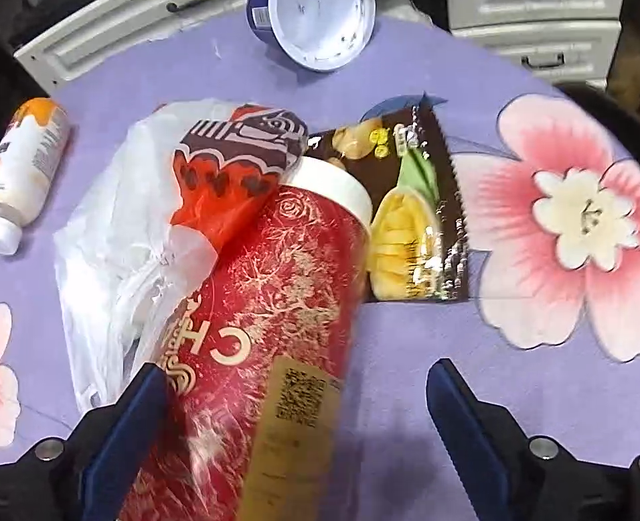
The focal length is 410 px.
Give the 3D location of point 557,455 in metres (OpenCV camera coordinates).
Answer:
(0.051, 0.041, 0.070)

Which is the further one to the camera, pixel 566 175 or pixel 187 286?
pixel 566 175

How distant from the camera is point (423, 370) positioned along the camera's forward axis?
17.1 centimetres

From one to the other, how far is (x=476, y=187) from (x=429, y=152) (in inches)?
1.36

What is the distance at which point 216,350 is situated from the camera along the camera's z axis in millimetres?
118

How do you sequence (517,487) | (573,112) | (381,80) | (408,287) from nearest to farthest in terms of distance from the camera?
1. (517,487)
2. (408,287)
3. (573,112)
4. (381,80)

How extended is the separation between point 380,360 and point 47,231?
0.27 meters

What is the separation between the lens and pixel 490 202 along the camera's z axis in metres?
0.20

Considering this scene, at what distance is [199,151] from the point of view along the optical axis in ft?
0.49

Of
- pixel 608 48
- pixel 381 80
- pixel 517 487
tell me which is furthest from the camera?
pixel 608 48

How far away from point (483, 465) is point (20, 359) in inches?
11.37

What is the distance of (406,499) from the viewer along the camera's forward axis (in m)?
0.15

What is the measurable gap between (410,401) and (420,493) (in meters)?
0.04

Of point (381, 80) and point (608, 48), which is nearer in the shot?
point (381, 80)

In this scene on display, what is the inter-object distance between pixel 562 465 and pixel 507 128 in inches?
7.86

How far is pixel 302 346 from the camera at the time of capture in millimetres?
128

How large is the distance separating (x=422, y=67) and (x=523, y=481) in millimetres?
256

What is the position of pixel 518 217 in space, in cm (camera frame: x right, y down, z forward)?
(10.1, -2.1, 19.1)

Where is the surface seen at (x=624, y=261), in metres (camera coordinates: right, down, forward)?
(0.155, 0.001, 0.166)

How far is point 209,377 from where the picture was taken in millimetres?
114

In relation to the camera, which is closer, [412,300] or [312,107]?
[412,300]

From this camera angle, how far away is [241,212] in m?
0.14

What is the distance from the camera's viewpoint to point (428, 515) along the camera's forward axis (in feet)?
0.47
